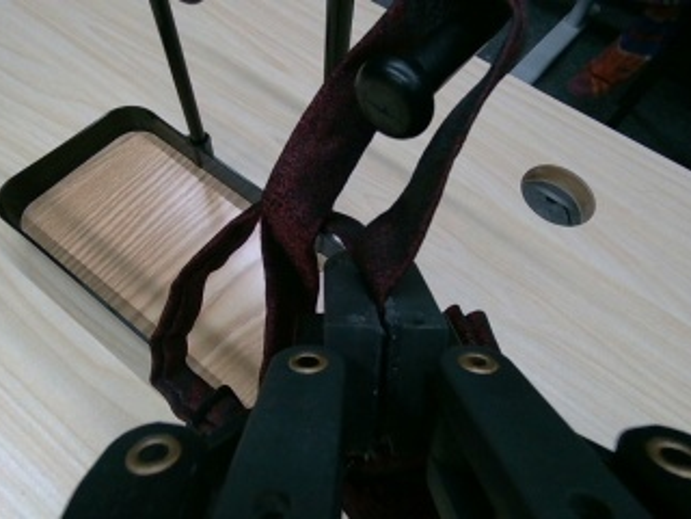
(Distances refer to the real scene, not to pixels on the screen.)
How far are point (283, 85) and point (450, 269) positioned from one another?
0.177 meters

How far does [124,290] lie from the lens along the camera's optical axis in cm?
23.8

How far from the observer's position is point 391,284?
90mm

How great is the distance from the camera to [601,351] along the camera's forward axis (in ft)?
0.859

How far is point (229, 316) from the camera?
0.792 ft

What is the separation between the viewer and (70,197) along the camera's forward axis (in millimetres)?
259

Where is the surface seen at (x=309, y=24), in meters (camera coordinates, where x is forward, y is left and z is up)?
(0.367, 0.028, 0.184)

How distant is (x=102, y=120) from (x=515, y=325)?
0.263 meters

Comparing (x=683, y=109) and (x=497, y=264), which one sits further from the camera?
(x=683, y=109)

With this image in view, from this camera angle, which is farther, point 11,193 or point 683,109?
point 683,109

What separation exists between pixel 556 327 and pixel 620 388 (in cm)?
4.3

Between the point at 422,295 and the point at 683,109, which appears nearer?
the point at 422,295

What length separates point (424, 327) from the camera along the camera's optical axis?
0.257 ft

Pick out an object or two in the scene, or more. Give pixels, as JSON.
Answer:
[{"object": "bar", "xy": [391, 91]}, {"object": "dark red strap", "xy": [322, 176]}]

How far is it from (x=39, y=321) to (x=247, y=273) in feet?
0.357

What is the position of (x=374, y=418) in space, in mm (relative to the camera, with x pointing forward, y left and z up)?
(83, -5, -28)

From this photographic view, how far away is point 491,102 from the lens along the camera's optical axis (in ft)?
1.137

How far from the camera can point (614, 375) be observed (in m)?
0.256
